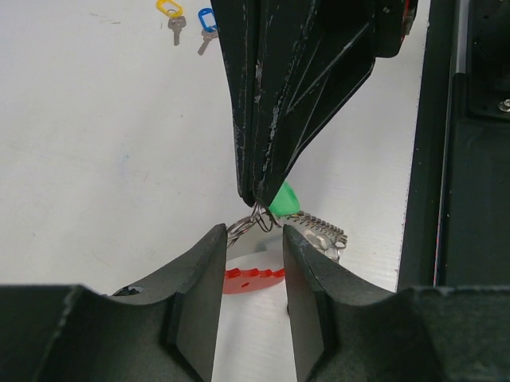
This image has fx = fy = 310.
| the green tag located at column 285, row 203 sideways correction | right: 1.5 centimetres |
| depth at the green tag located at column 285, row 203 | 14.9 centimetres |
